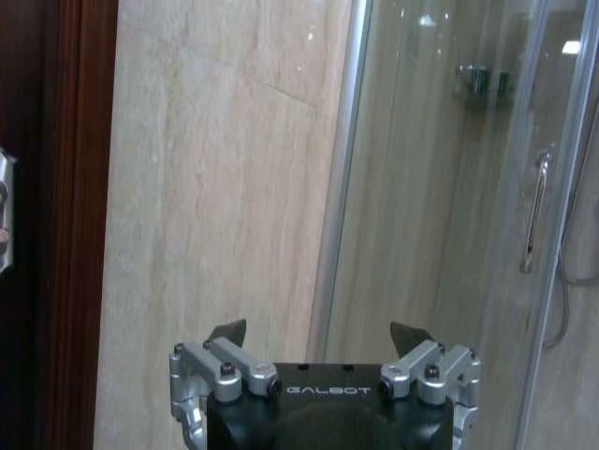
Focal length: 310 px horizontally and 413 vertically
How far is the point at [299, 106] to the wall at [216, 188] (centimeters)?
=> Roughly 24.5 cm in a straight line.
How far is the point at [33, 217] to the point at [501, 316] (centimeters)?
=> Roughly 79.6 cm in a straight line.
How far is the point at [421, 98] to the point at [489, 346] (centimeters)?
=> Roughly 40.6 cm in a straight line.
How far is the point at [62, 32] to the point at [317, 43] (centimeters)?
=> Roughly 48.2 cm in a straight line.
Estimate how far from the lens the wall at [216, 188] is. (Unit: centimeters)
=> About 58.3 cm.
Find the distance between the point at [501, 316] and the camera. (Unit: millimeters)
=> Around 551 mm.
